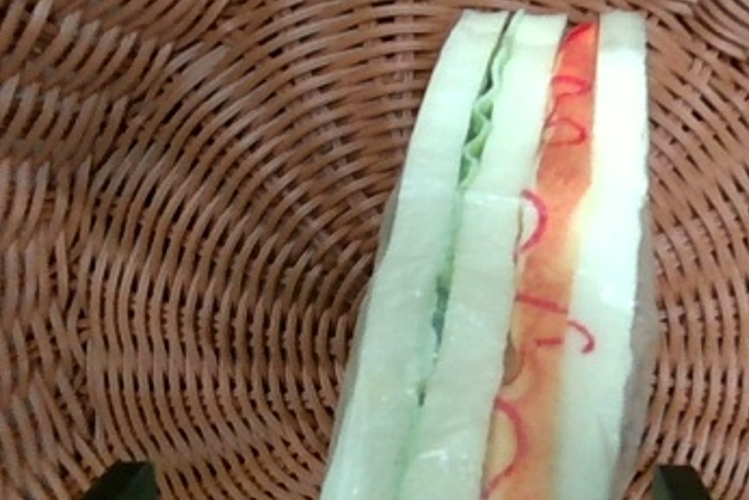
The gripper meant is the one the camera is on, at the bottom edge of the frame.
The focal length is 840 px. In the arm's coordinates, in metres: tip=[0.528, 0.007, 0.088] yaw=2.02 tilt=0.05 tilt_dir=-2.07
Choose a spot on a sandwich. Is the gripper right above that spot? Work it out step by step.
Sandwich: pixel (492, 371)
Where the gripper would land: (411, 476)
Gap right in the picture ≈ 0.016 m
Gap up in the picture ≈ 0.026 m
Picture right, in the arm's axes = (cos(yaw), sin(yaw)) = (cos(2.02), sin(2.02)) = (-0.434, 0.901)
Picture up, in the arm's axes = (-sin(yaw), cos(yaw)) = (-0.901, -0.434)
Move = gap right * picture right + gap up * picture up = 0.016 * (-0.434, 0.901) + 0.026 * (-0.901, -0.434) = (-0.030, 0.003) m
Target = tip + move = (0.528, 0.007) + (-0.030, 0.003) = (0.498, 0.010) m
Distance to move = sqrt((-0.030)^2 + 0.003^2) = 0.030 m
Lined up (within 0.02 m)? 0.030 >= 0.02, so no
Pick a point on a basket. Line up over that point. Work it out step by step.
Basket: pixel (98, 221)
Where the gripper would land: (411, 476)
Gap right in the picture ≈ -0.096 m
Gap up in the picture ≈ 0.040 m
Picture right, in the arm's axes = (cos(yaw), sin(yaw)) = (cos(2.02), sin(2.02)) = (-0.434, 0.901)
Picture up, in the arm's axes = (-sin(yaw), cos(yaw)) = (-0.901, -0.434)
Move = gap right * picture right + gap up * picture up = -0.096 * (-0.434, 0.901) + 0.040 * (-0.901, -0.434) = (0.006, -0.104) m
Target = tip + move = (0.528, 0.007) + (0.006, -0.104) = (0.534, -0.097) m
Distance to move = sqrt(0.006^2 + (-0.104)^2) = 0.104 m
Lined up before moving (within 0.02 m)? 0.104 >= 0.02, so no
